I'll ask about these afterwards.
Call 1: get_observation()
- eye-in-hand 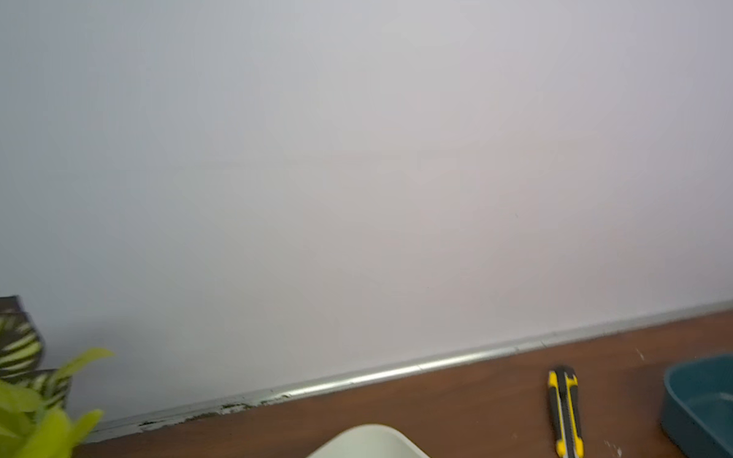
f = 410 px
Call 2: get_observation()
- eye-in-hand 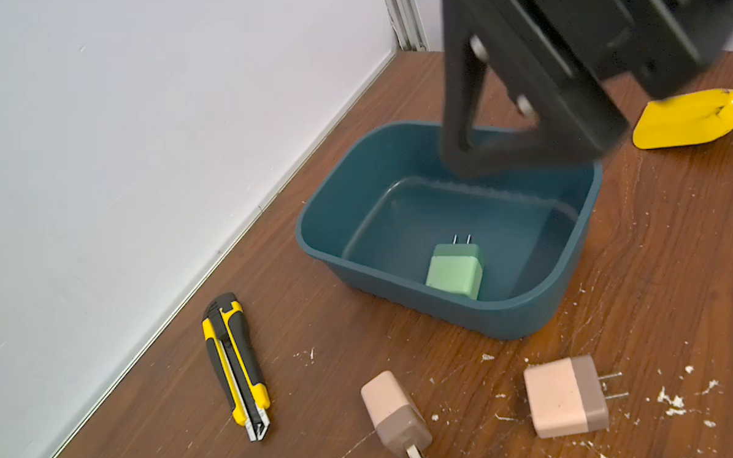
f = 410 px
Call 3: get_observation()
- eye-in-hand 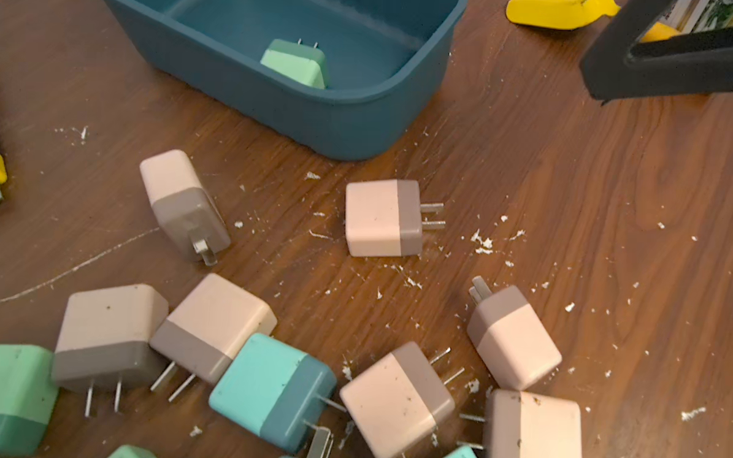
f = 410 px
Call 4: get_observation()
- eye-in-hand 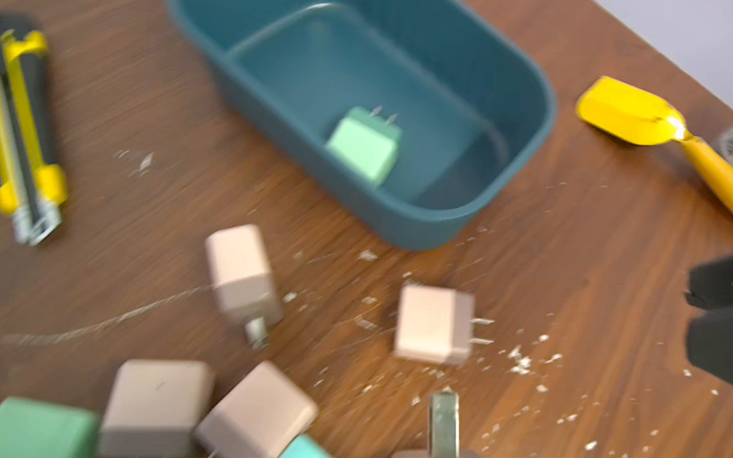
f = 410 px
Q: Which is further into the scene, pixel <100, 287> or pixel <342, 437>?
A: Pixel <100, 287>
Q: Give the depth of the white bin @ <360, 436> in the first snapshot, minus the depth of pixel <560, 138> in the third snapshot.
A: 4.3 in
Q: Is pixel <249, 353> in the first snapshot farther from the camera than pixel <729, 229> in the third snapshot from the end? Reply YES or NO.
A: YES
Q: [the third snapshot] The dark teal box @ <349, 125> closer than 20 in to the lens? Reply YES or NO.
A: YES
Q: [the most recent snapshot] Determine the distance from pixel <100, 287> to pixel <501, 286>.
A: 10.0 in
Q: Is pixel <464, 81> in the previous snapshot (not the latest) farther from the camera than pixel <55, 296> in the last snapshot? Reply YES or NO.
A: YES
